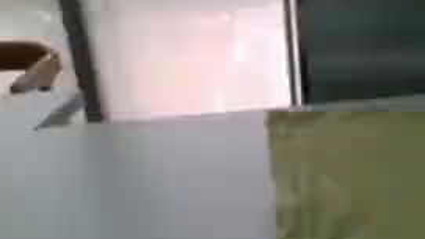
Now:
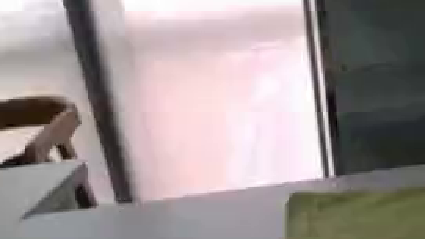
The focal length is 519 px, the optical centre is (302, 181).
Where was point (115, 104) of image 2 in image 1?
[93, 52]
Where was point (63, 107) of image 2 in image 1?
[42, 54]
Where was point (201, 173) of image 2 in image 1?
hidden
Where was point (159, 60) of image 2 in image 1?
[138, 11]
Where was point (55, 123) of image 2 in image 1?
[37, 65]
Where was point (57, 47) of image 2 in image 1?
out of view
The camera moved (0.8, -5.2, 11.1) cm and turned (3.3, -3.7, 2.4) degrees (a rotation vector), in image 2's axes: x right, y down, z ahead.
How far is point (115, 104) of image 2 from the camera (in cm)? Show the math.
In image 1: (93, 52)
Lens distortion: small
Without the rotation = (93, 52) rotated by (-3.3, 3.7, -2.4) degrees = (129, 94)
Parallax in x = 129 - 115 = 14 px
Pixels from centre = 129 - 302 = -173 px
Depth = (focal length * move right - pixels from centre * move ahead) / parallax = (519 * 0.8 - (-173) * 11.1) / 14 = (415.2 - (-1920.3)) / 14 = 2335.5 / 14 = 166.8 cm
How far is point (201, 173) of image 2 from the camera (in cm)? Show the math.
In image 1: hidden, so can't triangulate
Depth: about 173.3 cm
